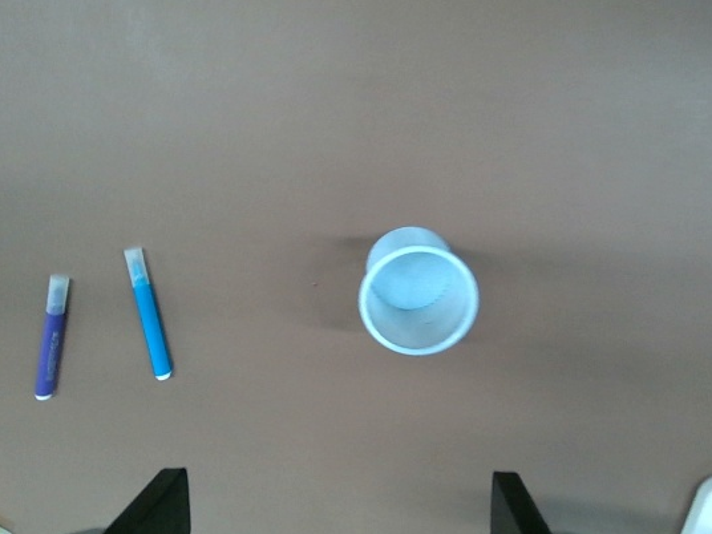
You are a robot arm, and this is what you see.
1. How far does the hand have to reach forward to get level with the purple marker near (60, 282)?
0.325m
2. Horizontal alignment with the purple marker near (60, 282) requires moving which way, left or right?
left
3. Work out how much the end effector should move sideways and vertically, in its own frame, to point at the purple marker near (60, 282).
0.287m to the left, then 0.037m up
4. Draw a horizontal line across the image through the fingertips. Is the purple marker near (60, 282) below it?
no
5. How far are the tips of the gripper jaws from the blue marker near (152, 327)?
0.390m
